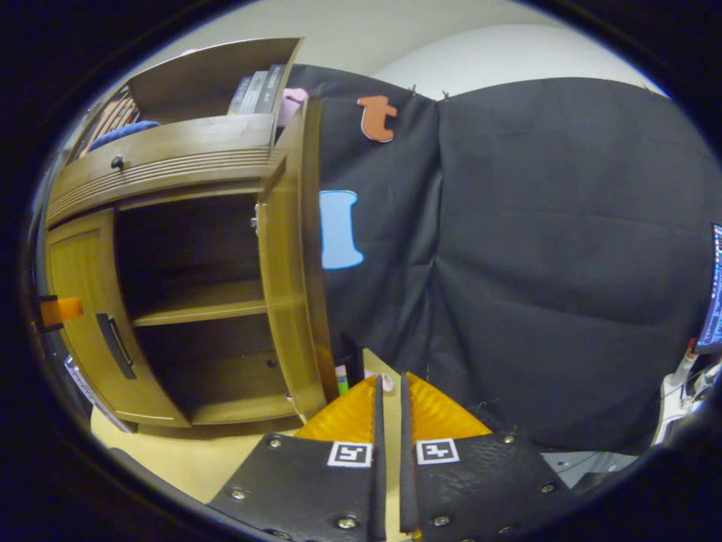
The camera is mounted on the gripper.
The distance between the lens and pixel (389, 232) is 965 mm.
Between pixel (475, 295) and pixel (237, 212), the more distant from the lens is pixel (475, 295).
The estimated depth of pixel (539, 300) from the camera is 639 mm.
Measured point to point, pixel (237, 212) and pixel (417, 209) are 732 mm apart.
